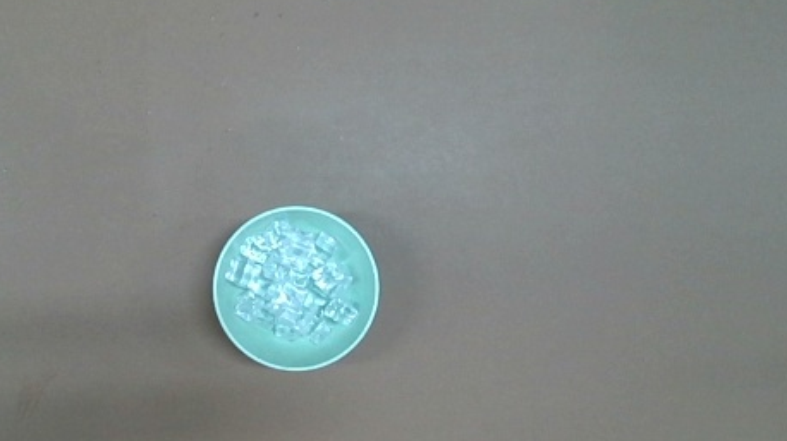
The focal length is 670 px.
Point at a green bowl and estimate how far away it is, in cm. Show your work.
Location: (258, 344)
Opposite edges: (213, 288), (378, 288)
Span in the image = 378 - 213 = 165 px
Actual span ≈ 13.6 cm
Depth = focal length × actual span / span in the image = 670 × 13.6 / 165 = 55.2 cm
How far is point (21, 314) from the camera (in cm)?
58.8
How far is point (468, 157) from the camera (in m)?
0.58
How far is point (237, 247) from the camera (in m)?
0.55
